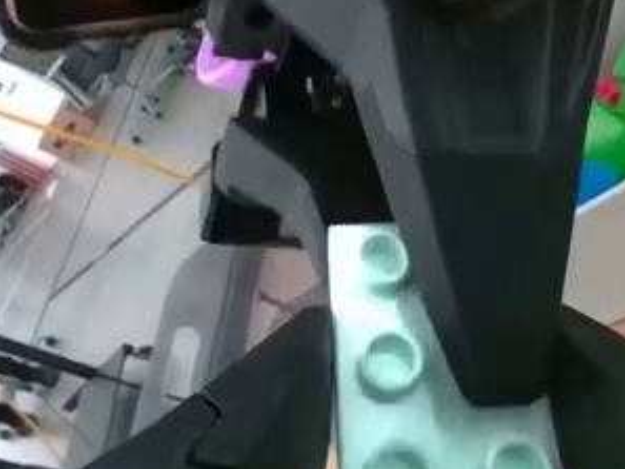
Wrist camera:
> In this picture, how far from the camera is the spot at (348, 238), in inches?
4.4 in
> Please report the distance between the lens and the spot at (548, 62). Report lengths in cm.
10.4 cm
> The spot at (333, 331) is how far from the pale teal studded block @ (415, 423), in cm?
1.8 cm
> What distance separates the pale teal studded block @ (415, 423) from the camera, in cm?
9.3 cm
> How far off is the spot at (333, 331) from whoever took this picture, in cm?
10.1 cm
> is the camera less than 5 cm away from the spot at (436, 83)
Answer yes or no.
no
